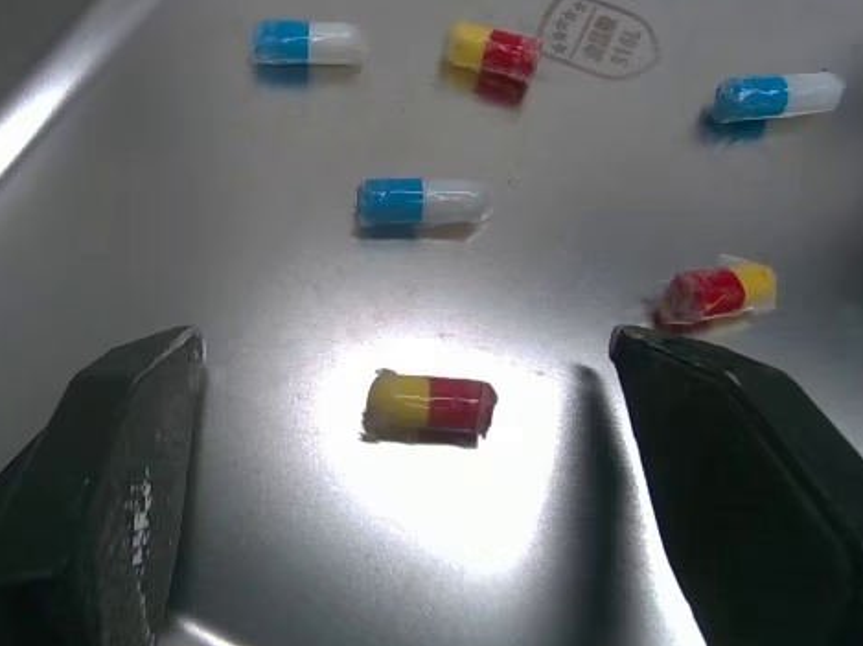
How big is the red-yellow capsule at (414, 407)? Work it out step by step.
Physical span ≈ 1.8 cm
Endpoints: (365, 404), (492, 412)
Span in the image = √((492 − 365)² + (412 − 404)²) = 127 px
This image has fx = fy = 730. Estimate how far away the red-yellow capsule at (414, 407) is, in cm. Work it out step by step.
Depth = focal length × physical span ÷ span in the image = 730 × 1.8 ÷ 127 = 10.3 cm
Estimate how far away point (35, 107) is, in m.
0.124
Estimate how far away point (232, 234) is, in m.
0.118
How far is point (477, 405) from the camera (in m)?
0.102
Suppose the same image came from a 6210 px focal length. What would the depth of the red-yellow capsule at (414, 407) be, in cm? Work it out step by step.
Depth = focal length × physical span ÷ span in the image = 6210 × 1.8 ÷ 127 = 88.0 cm
